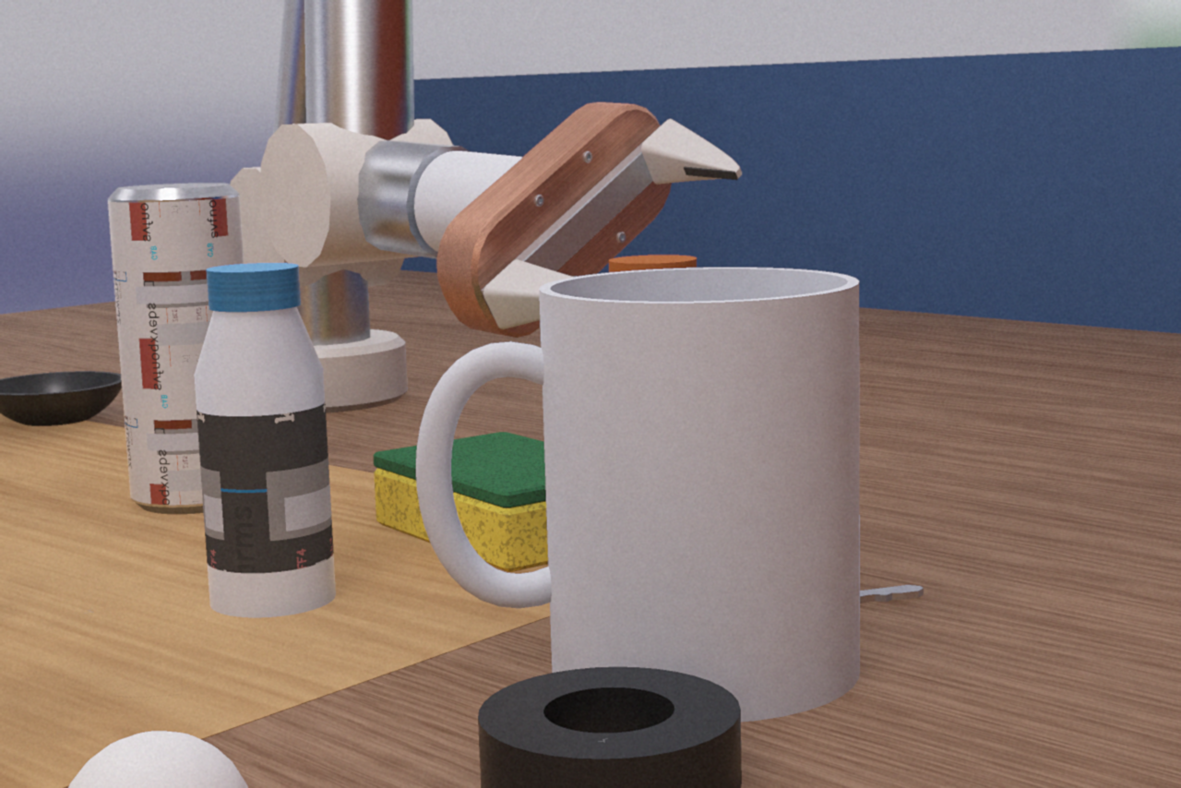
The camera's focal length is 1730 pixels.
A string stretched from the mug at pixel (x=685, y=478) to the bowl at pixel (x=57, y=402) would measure 54.9 centimetres.
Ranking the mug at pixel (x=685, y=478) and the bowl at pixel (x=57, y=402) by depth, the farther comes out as the bowl.
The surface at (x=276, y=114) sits 93.7 centimetres from the camera.
